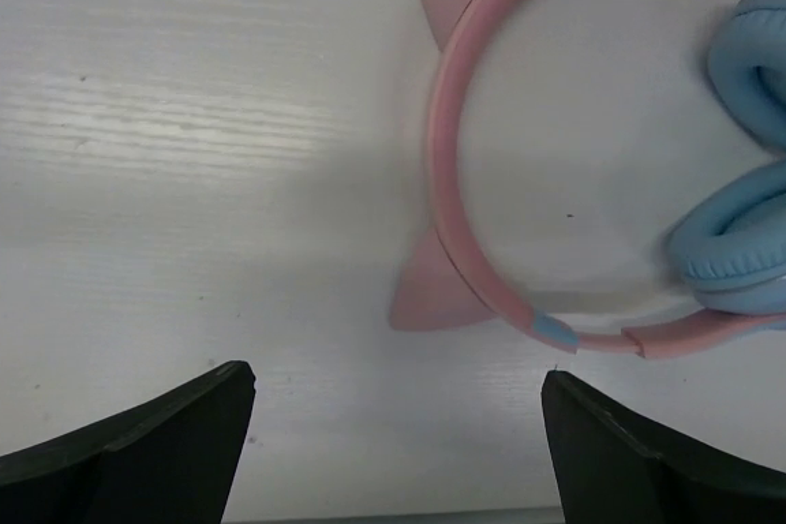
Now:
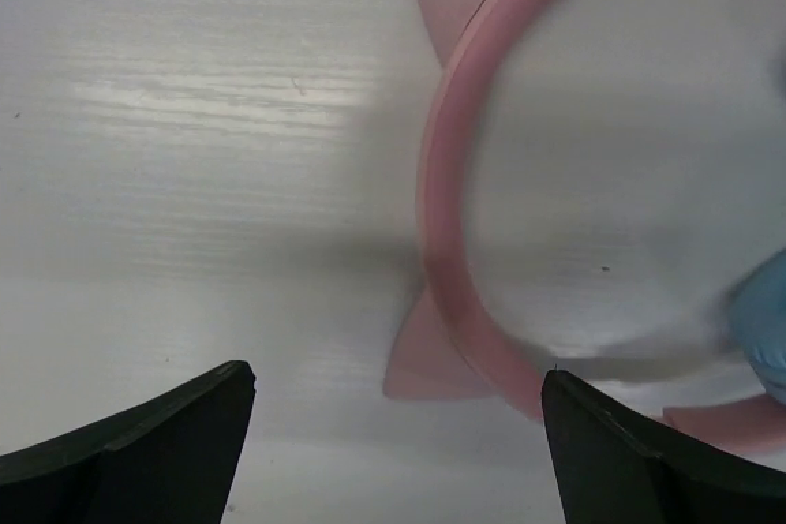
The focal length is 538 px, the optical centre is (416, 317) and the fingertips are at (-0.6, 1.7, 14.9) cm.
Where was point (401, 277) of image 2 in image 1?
[405, 223]
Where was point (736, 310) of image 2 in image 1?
[672, 245]
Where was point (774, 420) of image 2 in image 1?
[708, 322]
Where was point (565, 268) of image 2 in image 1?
[539, 214]
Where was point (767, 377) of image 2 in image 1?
[699, 288]
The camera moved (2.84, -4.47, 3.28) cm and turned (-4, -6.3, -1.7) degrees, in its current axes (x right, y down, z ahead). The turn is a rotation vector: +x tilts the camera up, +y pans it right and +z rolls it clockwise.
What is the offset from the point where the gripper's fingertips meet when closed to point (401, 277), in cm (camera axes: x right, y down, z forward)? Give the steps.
In image 1: (405, 223)
Lens distortion: small
Without the rotation = (405, 223) rotated by (4, 6.3, 1.7) degrees = (468, 184)
Parallax in y = 184 - 277 = -93 px
Pixels from centre = 184 - 317 = -133 px
Depth = (focal length * move down - pixels from centre * move ahead) / parallax = (538 * (-4.47) - (-133) * 3.28) / (-93) = (-2404.86 - (-436.24)) / (-93) = -1968.62 / (-93) = 21.2 cm
Right of the camera = (x - centre x) * depth / focal length = (401 - 416) * 21.2 / 538 = -0.6 cm
Down from the camera = (y - centre y) * depth / focal length = (277 - 317) * 21.2 / 538 = -1.6 cm
From the fingertips = (right, down, depth) - fingertips = (-0.6, -1.6, 21.2) - (-0.6, 1.7, 14.9) = (0.0, -3.3, 6.3) cm
Would closing now pinch that exact spot? no
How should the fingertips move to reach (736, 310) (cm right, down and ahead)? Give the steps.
In image 1: (672, 245)
Lens distortion: small
Without the rotation = (672, 245) rotated by (4, 6.3, 1.7) degrees = (755, 210)
Parallax in y = 210 - 310 = -100 px
Pixels from centre = 210 - 317 = -107 px
Depth = (focal length * move down - pixels from centre * move ahead) / parallax = (538 * (-4.47) - (-107) * 3.28) / (-100) = (-2404.86 - (-350.96)) / (-100) = -2053.9 / (-100) = 20.5 cm
Right of the camera = (x - centre x) * depth / focal length = (736 - 416) * 20.5 / 538 = 12.2 cm
Down from the camera = (y - centre y) * depth / focal length = (310 - 317) * 20.5 / 538 = -0.3 cm
From the fingertips = (right, down, depth) - fingertips = (12.2, -0.3, 20.5) - (-0.6, 1.7, 14.9) = (12.8, -2.0, 5.6) cm
Would closing now pinch that exact spot? no
